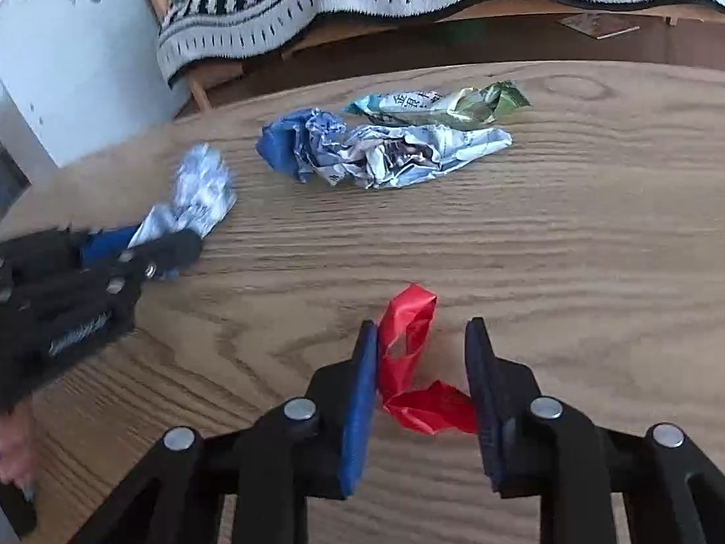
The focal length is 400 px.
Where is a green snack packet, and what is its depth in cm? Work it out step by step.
Position in the image: (470, 107)
Opposite edges: (367, 118), (527, 101)
Span in pixels = √((527 - 367)² + (118 - 101)²) = 161 px
Physical span ≈ 8.7 cm
Depth = focal length · physical span / span in pixels = 400 · 8.7 / 161 = 21.6 cm
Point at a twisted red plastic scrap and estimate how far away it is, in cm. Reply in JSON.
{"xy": [433, 409], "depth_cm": 11.1}
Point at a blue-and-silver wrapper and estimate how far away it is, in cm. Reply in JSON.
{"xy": [302, 143], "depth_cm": 18.8}
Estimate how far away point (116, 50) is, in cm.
112.4
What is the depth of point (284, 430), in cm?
6.9
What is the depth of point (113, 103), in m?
1.161
